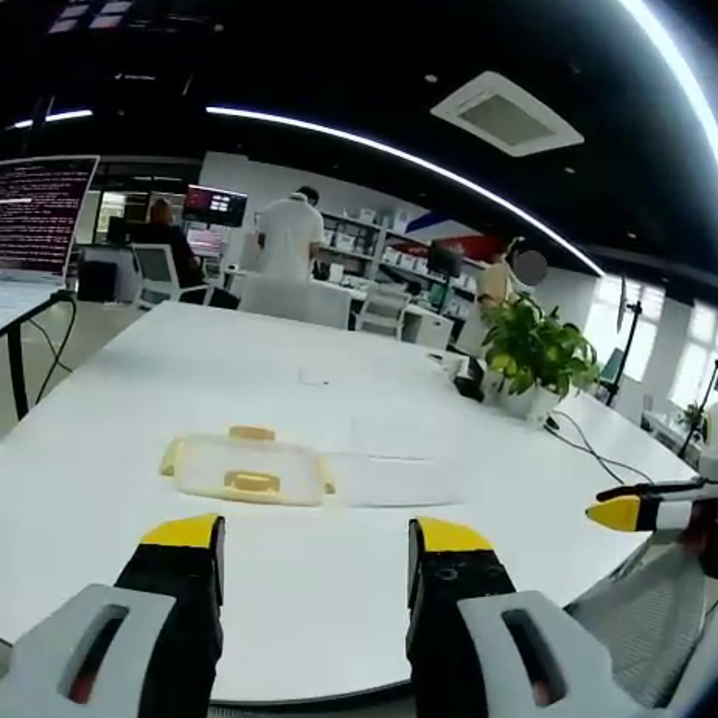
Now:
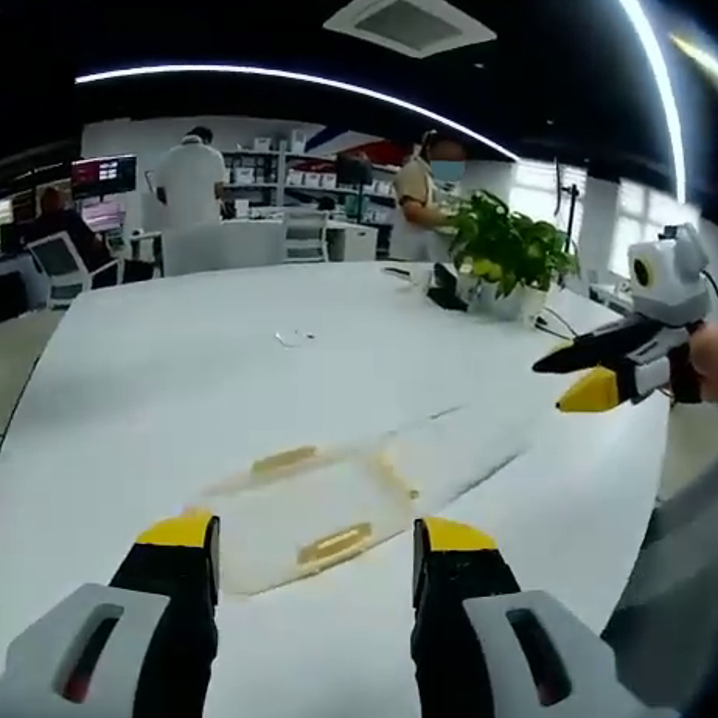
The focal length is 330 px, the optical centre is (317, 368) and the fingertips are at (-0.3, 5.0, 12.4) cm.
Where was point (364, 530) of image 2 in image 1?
[273, 482]
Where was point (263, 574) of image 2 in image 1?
[200, 485]
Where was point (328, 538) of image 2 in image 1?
[246, 473]
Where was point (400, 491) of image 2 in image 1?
[320, 482]
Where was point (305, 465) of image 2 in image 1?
[265, 445]
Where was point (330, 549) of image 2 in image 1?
[246, 483]
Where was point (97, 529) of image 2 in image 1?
[107, 448]
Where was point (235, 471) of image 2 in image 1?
[219, 434]
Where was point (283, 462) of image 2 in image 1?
[250, 436]
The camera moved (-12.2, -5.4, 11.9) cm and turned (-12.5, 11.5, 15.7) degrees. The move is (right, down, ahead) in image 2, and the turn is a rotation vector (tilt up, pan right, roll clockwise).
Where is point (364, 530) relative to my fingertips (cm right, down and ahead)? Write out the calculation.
Same point in image 1: (273, 482)
Lens distortion: noticeable, but triangulation still works here
Without the rotation = (273, 482) rotated by (12.5, -11.5, -15.7) degrees = (231, 426)
Disparity in x = 231 - 364 = -133 px
Pixels from centre = 231 - 317 = -86 px
Depth = (focal length * move right - pixels from centre * move ahead) / disparity = (330 * (-12.2) - (-86) * 11.9) / (-133) = (-4026 - (-1023.4)) / (-133) = -3002.6 / (-133) = 22.6 cm
Right of the camera ~ 3.5 cm
Down from the camera ~ 12.3 cm
Offset = (right, down, depth) - fingertips = (3.5, 12.3, 22.6) - (-0.3, 5.0, 12.4) = (3.8, 7.3, 10.2) cm
Between the fingers? no
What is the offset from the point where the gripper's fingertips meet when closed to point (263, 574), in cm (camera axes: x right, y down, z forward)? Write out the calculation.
Same point in image 1: (200, 485)
Lens distortion: too large to triangulate
Estimated depth ~ 20.7 cm
Right of the camera ~ -4.0 cm
Down from the camera ~ 15.2 cm
Offset = (right, down, depth) - fingertips = (-4.0, 15.2, 20.7) - (-0.3, 5.0, 12.4) = (-3.7, 10.2, 8.3) cm
Between the fingers? no
